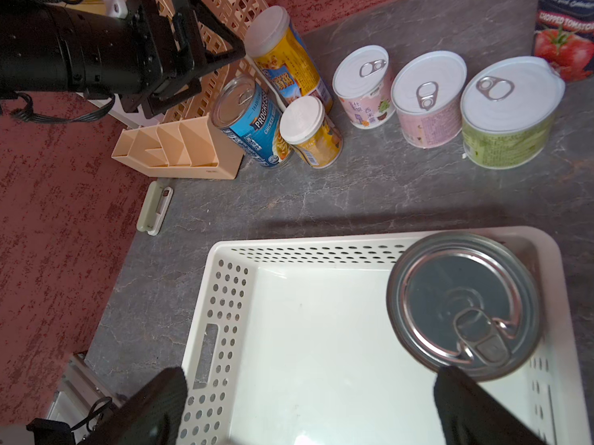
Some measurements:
Prompt: Going 6 inches along the direction the fingers point: short of the silver-lidded can located at (461, 295) still? Return JSON.
Response: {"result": false}

Prompt: What distance lies between the basket located at (311, 394) and the tips of the gripper? Answer in inches. Return JSON.
Response: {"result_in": 10}

Prompt: Where's the silver-lidded can located at (461, 295) relative to the claw, left or right? Return JSON.
Response: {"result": "right"}

